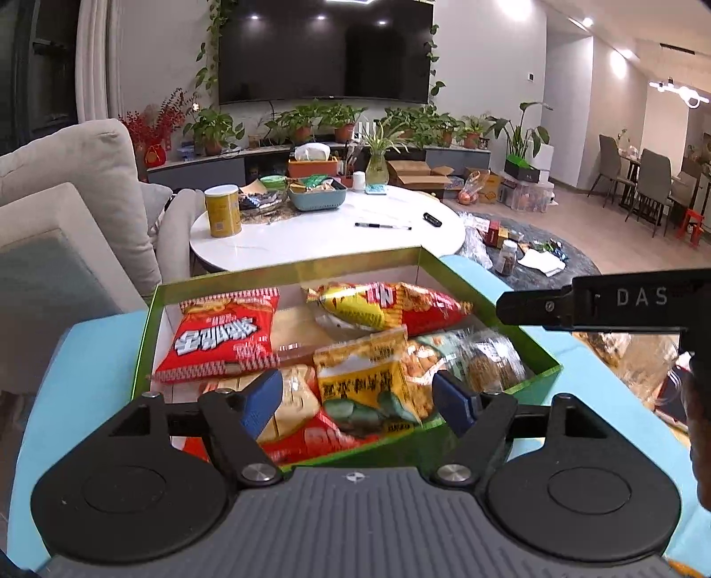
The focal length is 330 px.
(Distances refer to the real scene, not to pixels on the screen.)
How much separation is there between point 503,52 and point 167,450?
343.9cm

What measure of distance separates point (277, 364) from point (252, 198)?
839 mm

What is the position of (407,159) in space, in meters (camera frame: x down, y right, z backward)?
(-1.047, 0.392, -2.353)

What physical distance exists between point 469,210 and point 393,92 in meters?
1.078

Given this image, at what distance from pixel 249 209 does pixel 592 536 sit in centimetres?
95.3

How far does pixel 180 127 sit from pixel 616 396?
2446mm

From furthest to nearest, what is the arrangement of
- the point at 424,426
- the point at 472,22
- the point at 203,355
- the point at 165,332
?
the point at 472,22 > the point at 165,332 > the point at 203,355 > the point at 424,426

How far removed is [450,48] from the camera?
208.9 cm

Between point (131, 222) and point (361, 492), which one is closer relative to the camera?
point (361, 492)

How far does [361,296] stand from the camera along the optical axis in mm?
258

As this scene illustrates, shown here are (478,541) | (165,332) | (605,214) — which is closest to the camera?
(478,541)

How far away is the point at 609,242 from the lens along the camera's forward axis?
2220 mm

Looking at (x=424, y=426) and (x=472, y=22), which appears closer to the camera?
(x=424, y=426)

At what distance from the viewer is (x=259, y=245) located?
2.409 feet

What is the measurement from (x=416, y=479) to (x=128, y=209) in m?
0.497

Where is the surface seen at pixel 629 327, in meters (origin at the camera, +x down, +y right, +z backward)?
(0.012, 0.114, -0.103)

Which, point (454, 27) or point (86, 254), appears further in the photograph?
point (454, 27)

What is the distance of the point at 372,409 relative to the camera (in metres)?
0.188

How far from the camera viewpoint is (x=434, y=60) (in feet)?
6.887

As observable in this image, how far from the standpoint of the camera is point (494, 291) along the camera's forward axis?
404mm

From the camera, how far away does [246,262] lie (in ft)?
2.171

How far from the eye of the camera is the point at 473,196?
2382mm

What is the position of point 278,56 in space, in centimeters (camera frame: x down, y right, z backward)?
(-164.1, -52.7, -178.4)
